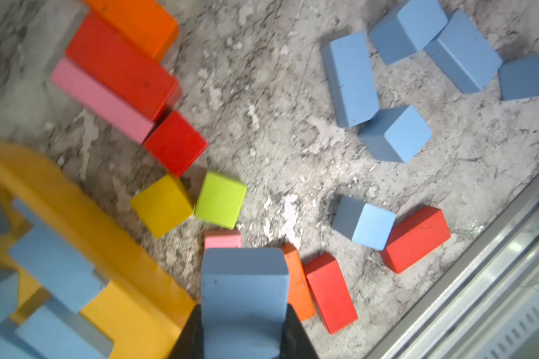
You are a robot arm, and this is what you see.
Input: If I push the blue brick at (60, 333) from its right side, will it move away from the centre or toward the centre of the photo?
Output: away from the centre
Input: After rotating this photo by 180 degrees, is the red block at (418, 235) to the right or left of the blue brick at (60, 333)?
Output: left
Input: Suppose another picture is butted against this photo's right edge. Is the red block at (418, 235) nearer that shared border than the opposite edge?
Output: yes
